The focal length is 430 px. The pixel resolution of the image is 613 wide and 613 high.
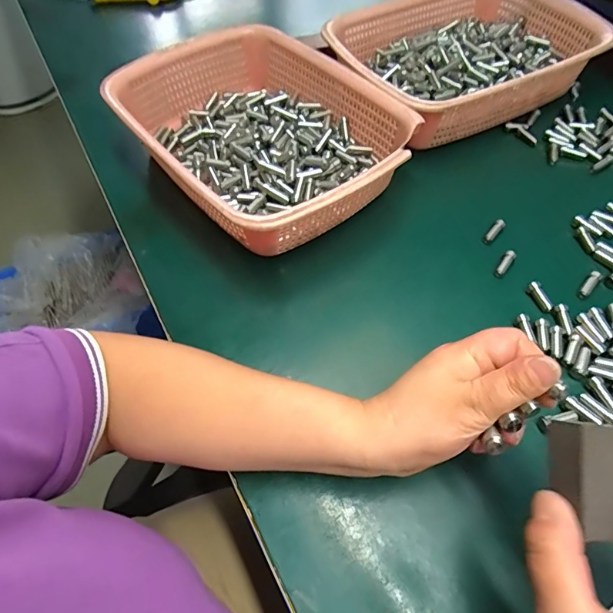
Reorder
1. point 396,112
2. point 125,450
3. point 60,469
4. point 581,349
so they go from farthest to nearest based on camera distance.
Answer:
point 396,112, point 581,349, point 125,450, point 60,469

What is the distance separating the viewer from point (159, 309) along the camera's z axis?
1.276 feet

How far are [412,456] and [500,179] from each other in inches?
13.41

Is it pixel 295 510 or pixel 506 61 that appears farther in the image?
pixel 506 61

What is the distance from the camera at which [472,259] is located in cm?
39.8

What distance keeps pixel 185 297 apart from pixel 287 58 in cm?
31.2

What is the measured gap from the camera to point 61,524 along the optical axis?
0.727 ft

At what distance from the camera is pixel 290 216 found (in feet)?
1.092

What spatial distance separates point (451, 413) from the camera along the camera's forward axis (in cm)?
23.6

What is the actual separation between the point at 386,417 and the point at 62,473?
0.190m

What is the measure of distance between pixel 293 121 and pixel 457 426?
37.0 cm

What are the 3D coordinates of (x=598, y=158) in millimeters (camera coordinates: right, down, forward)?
(317, -161, 469)

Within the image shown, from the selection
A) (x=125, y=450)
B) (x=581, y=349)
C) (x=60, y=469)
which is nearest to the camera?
(x=60, y=469)

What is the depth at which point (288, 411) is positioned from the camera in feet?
0.841

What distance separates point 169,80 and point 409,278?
1.150ft

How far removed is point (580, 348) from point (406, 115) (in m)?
0.255

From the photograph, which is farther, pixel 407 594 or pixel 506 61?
pixel 506 61

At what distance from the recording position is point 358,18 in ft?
1.730

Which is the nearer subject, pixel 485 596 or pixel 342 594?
pixel 342 594

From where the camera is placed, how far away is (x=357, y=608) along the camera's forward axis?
0.253 m

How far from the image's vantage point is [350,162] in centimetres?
44.2

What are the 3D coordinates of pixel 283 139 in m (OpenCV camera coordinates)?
(-0.025, -0.176, 0.456)

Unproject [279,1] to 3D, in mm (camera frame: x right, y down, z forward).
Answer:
(-68, -776, 1098)
